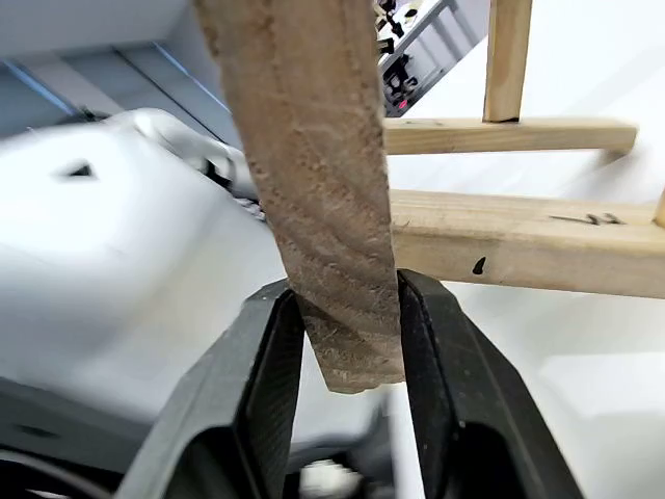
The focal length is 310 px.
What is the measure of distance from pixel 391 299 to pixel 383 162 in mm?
36

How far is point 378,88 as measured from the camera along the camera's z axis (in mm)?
62

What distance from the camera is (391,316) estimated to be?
0.088m

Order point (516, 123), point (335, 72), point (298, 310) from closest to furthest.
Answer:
point (335, 72)
point (298, 310)
point (516, 123)

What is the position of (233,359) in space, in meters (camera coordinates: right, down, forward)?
(-0.022, 0.018, 0.061)

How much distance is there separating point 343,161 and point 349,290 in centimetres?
3.2

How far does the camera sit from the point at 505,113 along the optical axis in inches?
8.76

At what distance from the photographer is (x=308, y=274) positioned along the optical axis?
7.9 centimetres

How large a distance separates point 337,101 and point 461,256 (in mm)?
84

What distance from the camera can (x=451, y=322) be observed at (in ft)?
0.221

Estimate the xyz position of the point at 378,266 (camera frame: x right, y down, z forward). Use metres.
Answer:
(0.008, 0.001, 0.078)

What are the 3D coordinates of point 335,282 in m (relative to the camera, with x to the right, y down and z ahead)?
(-0.003, 0.005, 0.080)

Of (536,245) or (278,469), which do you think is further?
(536,245)

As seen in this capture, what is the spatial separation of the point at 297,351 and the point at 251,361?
2.5 cm

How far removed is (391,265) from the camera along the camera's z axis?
0.256ft

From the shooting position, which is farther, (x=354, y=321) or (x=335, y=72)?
(x=354, y=321)

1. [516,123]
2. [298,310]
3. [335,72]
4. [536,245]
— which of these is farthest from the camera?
[516,123]

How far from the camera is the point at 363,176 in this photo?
0.225ft

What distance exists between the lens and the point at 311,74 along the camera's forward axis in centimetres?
6.1

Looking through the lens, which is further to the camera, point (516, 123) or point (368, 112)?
point (516, 123)

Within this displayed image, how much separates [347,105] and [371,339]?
6.2cm

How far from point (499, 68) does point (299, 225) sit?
219 millimetres

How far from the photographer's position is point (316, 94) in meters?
0.062
